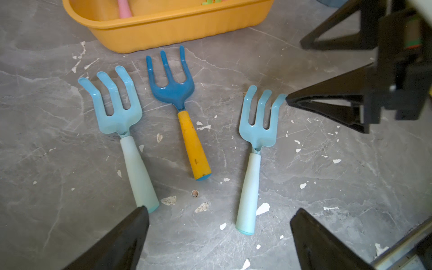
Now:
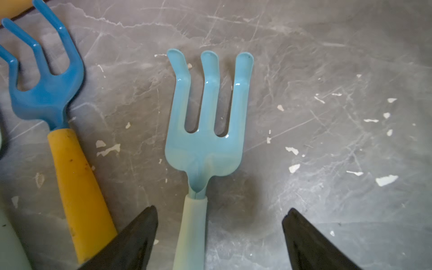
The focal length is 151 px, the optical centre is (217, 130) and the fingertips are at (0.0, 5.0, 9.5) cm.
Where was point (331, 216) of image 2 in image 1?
[314, 175]
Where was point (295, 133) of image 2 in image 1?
[298, 134]
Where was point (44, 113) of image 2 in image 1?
[172, 101]
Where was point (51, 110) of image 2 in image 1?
[176, 100]
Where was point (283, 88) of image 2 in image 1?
[293, 113]
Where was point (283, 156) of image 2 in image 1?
[293, 143]
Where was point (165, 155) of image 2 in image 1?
[238, 133]
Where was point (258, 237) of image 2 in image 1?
[281, 181]
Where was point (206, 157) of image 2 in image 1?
[259, 138]
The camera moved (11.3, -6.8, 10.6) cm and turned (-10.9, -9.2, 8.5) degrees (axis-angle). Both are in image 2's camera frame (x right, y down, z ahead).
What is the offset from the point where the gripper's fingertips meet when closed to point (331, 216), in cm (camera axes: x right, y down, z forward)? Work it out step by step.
In image 1: (314, 175)
Lens distortion: small
With the camera's turn undone = (314, 175) rotated by (10.9, 9.2, -8.5) degrees = (353, 131)
Shift in y = 131 − 216 = -85 px
Pixels from centre = 131 − 130 = 1 px
Depth = (focal length × move down − pixels from centre × move ahead) / shift = (151 × (-6.8) − 1 × 10.6) / (-85) = (-1026.8 − 10.6) / (-85) = -1037.4 / (-85) = 12.2 cm
Right of the camera ≈ 9.2 cm
Down from the camera ≈ 6.5 cm
From the fingertips = (right, down, depth) − fingertips = (9.2, 6.5, 12.2) − (0.0, 5.0, 9.5) = (9.2, 1.5, 2.7) cm
Between the fingers? no
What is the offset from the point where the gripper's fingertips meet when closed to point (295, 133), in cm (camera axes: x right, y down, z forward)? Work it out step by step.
In image 1: (298, 134)
Lens distortion: small
With the camera's turn undone = (298, 134) rotated by (10.9, 9.2, -8.5) degrees = (332, 88)
Shift in y = 88 − 133 = -45 px
Pixels from centre = 88 − 130 = -42 px
Depth = (focal length × move down − pixels from centre × move ahead) / shift = (151 × (-6.8) − (-42) × 10.6) / (-45) = (-1026.8 − (-445.2)) / (-45) = -581.6 / (-45) = 12.9 cm
Right of the camera = (x − centre x) × depth / focal length = (295 − 217) × 12.9 / 151 = 6.7 cm
Down from the camera = (y − centre y) × depth / focal length = (133 − 130) × 12.9 / 151 = 0.3 cm
From the fingertips = (right, down, depth) − fingertips = (6.7, 0.3, 12.9) − (0.0, 5.0, 9.5) = (6.7, -4.7, 3.4) cm
Between the fingers? no
